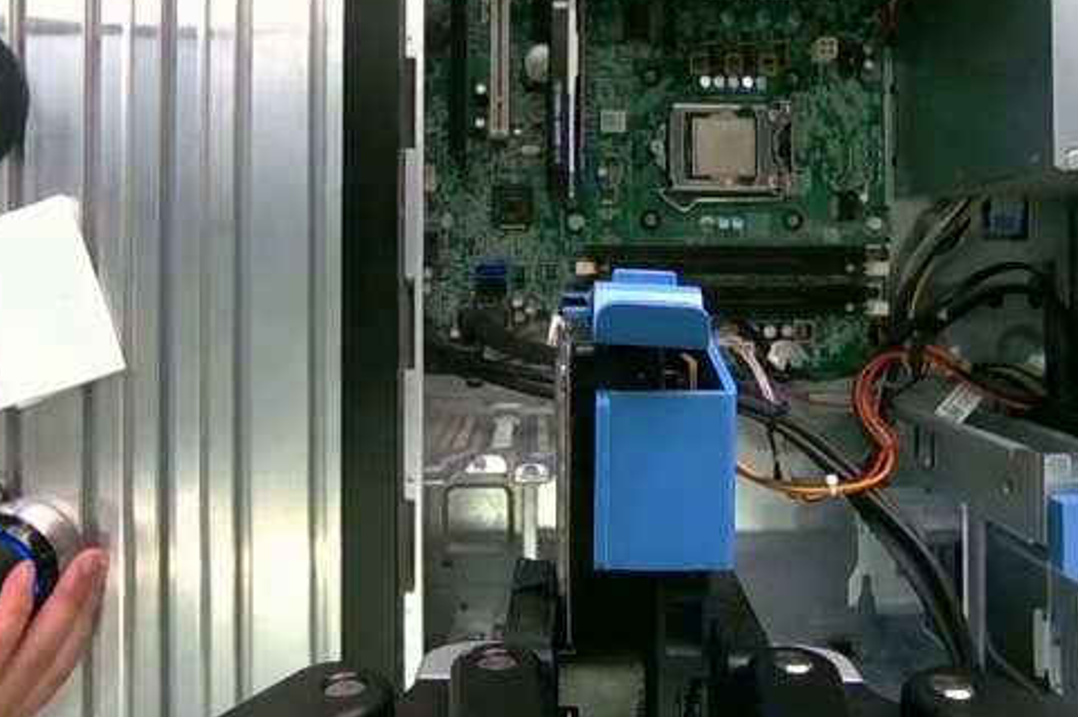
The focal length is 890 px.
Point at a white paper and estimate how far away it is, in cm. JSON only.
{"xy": [25, 276], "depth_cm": 45.7}
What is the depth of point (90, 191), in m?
0.463
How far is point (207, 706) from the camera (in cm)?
46.2
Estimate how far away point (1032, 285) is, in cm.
47.4
